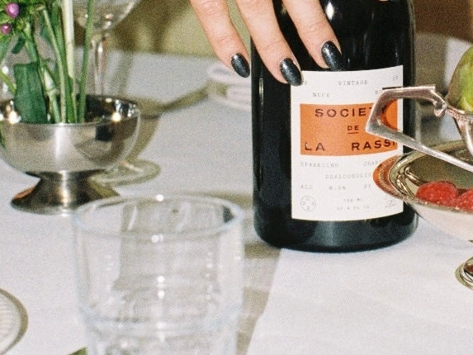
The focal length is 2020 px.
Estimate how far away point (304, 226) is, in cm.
106.9
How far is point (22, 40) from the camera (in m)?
1.157
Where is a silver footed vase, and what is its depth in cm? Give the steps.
Location: (65, 153)
Endpoints: (6, 163), (136, 135)
Span in pixels = √((136 - 6)² + (163 - 135)²) = 133 px
Actual span ≈ 7.6 cm
Depth = focal length · actual span / span in pixels = 2020 · 7.6 / 133 = 115.4 cm
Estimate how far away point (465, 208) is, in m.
0.981
